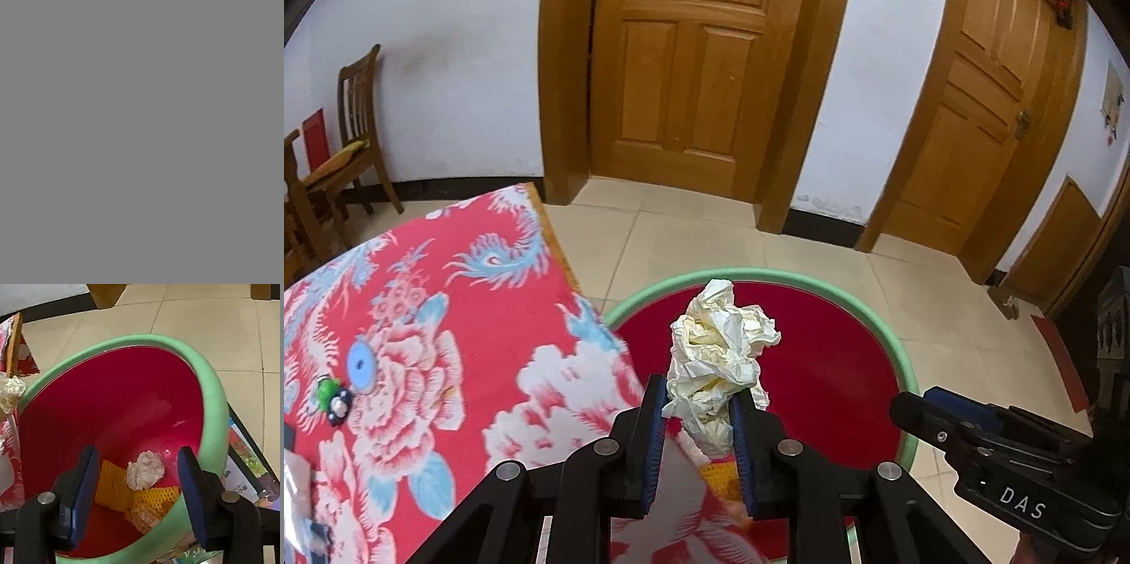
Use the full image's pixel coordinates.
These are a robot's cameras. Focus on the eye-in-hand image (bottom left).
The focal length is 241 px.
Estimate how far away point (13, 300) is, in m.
1.517
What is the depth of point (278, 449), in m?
0.619
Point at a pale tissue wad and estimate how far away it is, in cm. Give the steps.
Position in the image: (145, 470)
Opposite edges: (127, 484), (161, 458)
Size in the image = sqrt((161 - 127)^2 + (484 - 458)^2) = 43 px
True size ≈ 7.2 cm
Distance from the camera = focal length * true size / size in the image = 241 * 7.2 / 43 = 40.4 cm
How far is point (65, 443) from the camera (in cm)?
32.2
